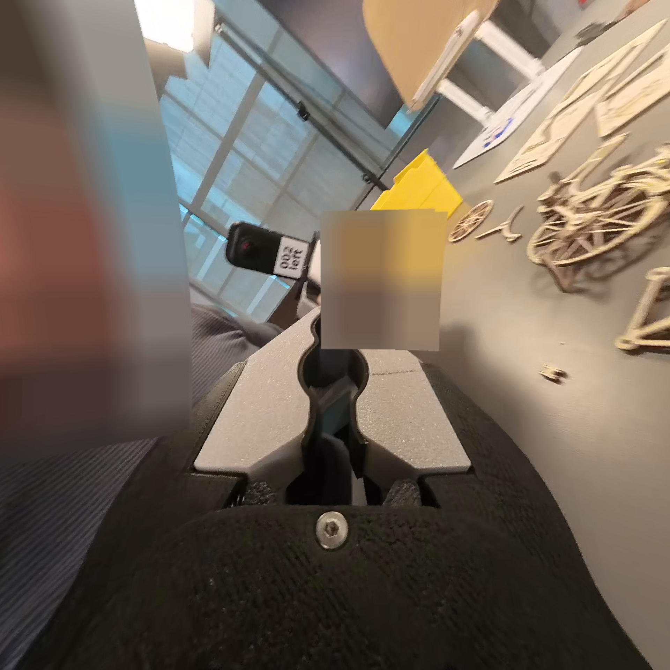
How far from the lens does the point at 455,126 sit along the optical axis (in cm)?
246.8

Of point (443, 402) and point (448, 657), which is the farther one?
point (443, 402)

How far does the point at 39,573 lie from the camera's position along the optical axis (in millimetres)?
153

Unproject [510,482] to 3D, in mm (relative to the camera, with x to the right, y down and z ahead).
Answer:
(38, 32, 61)

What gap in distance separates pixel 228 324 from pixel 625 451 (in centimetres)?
39.7

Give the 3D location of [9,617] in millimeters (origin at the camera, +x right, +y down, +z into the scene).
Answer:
(-163, 142, 141)

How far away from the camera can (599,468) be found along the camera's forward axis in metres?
0.115

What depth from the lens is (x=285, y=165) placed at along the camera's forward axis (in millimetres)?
2743

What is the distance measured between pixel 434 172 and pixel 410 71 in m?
0.351

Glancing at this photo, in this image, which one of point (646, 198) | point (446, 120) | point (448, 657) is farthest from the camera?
point (446, 120)

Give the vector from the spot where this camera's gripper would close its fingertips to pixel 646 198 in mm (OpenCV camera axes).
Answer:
(186, -68, 15)

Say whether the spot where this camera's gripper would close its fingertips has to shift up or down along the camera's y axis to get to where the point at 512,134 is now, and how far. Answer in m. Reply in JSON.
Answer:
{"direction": "up", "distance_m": 0.321}

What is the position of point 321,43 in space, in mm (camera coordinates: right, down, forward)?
(-59, -1283, 1237)

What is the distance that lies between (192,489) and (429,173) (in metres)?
0.513

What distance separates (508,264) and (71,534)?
0.374 m

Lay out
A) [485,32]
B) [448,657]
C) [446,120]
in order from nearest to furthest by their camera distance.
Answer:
1. [448,657]
2. [485,32]
3. [446,120]

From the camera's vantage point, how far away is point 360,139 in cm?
260.8

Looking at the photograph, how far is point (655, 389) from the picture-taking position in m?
0.115

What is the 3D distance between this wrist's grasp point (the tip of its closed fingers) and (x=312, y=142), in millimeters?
3079

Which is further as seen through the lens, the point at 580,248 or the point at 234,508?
the point at 580,248

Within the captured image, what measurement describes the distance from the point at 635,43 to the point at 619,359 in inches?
16.26

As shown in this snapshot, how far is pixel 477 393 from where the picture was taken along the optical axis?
0.628 feet

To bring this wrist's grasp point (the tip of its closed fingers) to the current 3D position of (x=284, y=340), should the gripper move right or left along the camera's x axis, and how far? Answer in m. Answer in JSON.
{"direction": "left", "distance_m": 0.019}

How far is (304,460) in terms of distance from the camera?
73mm

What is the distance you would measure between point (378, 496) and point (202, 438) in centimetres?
17.9

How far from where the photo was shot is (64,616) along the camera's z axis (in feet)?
0.144
